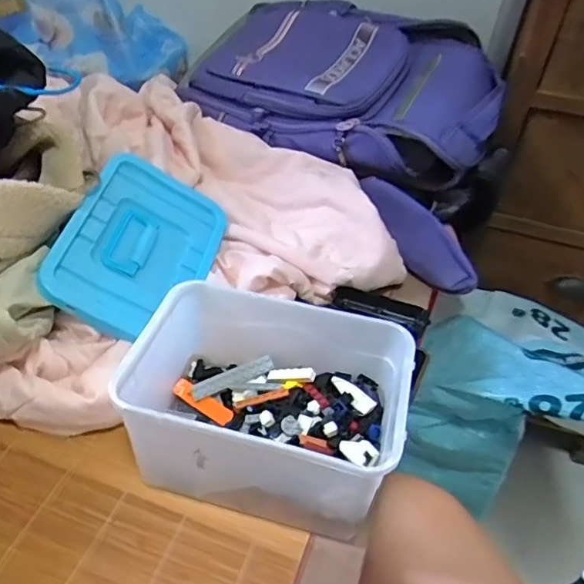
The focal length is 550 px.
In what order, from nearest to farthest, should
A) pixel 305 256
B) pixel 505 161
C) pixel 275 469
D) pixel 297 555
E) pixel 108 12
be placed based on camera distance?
pixel 275 469 → pixel 297 555 → pixel 305 256 → pixel 505 161 → pixel 108 12

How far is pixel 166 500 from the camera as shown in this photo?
453 mm

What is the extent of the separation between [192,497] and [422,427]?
32.6 cm

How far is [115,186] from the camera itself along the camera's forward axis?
1.974 feet

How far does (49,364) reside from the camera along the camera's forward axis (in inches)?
19.54

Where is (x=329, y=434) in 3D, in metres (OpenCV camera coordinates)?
(0.030, 0.113, 0.440)

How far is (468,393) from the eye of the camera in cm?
61.6

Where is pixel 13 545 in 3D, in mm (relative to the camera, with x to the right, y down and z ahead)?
(-212, 193, 420)

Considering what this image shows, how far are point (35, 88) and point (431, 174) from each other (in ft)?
1.579

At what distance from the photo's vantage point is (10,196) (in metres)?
0.488

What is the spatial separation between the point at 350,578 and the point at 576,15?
0.571 meters

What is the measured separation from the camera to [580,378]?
0.566 m

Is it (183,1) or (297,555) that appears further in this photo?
(183,1)

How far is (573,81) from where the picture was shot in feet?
2.034

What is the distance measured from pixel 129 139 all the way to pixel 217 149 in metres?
0.117

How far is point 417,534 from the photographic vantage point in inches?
17.87

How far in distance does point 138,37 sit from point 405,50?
0.477m

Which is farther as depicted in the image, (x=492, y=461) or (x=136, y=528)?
(x=492, y=461)

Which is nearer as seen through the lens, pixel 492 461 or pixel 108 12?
pixel 492 461

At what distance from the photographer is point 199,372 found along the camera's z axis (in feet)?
1.761

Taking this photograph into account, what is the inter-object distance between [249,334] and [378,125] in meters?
0.341

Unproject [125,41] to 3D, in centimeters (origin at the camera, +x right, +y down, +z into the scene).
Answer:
(-27.9, -41.8, 92.0)

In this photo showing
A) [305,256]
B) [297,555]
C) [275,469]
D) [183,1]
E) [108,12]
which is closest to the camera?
[275,469]
